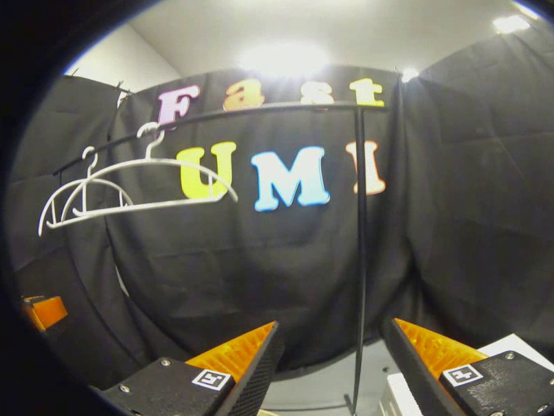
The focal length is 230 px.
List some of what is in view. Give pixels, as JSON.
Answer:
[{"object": "clothes rail", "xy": [361, 248]}]

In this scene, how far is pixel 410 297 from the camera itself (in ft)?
2.99

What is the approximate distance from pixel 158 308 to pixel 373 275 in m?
1.20

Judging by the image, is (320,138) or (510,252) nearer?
(510,252)

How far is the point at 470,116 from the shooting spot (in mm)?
511

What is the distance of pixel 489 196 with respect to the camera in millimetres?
459

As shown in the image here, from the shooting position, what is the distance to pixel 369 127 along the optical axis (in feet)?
3.23

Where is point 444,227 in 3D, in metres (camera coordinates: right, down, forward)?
(0.656, 0.077, 0.692)

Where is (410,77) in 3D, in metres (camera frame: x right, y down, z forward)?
(0.673, -0.885, 0.882)

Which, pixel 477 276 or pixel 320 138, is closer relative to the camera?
pixel 477 276

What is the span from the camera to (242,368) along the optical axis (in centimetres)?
8.5

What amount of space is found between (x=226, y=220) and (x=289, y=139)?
515mm

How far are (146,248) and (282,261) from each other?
708 millimetres

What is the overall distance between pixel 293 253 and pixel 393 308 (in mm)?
674

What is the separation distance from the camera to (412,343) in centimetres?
8.6

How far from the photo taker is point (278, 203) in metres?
1.00

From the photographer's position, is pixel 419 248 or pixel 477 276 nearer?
pixel 477 276

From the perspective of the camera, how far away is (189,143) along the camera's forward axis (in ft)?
3.43
